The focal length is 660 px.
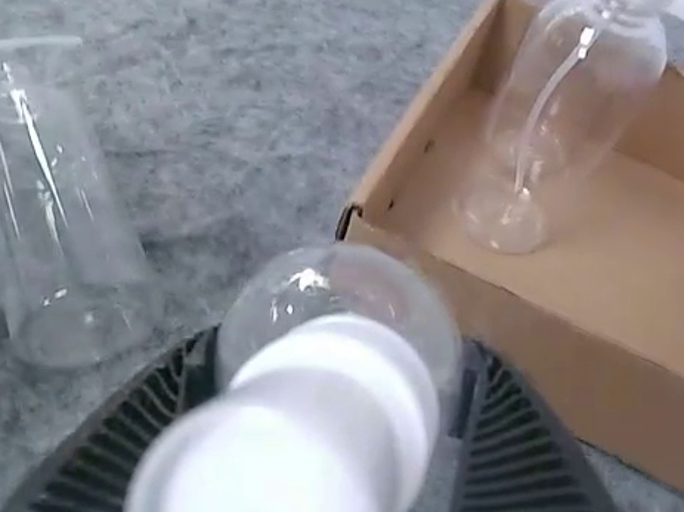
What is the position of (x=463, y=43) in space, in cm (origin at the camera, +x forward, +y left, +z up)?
(24.9, -4.6, 8.0)

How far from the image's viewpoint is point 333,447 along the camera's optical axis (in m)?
0.07

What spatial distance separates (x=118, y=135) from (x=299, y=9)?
0.405 ft

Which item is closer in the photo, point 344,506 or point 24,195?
point 344,506

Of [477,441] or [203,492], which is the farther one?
[477,441]

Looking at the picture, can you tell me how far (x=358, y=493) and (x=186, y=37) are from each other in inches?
10.71

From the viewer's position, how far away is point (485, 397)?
0.372 feet

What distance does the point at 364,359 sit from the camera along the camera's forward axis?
92 millimetres

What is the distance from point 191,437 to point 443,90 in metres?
0.20

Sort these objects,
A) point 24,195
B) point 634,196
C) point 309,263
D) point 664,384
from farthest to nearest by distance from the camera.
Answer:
1. point 634,196
2. point 24,195
3. point 664,384
4. point 309,263

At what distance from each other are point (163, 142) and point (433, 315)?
0.17 metres

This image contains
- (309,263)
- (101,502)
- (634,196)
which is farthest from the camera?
(634,196)

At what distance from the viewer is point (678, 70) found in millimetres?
278

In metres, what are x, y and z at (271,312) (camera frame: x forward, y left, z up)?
(0.120, 0.013, -0.010)

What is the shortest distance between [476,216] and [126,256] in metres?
0.13

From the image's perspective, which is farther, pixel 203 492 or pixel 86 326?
pixel 86 326

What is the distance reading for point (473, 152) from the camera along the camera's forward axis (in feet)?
0.95

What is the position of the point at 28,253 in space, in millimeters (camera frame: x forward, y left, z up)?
(218, 103, 1)

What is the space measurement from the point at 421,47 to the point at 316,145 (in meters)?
0.09

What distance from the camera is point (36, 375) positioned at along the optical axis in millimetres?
198

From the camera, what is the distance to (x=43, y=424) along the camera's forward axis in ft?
0.63

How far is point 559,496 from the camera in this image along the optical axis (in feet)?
0.29

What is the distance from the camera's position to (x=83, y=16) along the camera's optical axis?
29.4cm
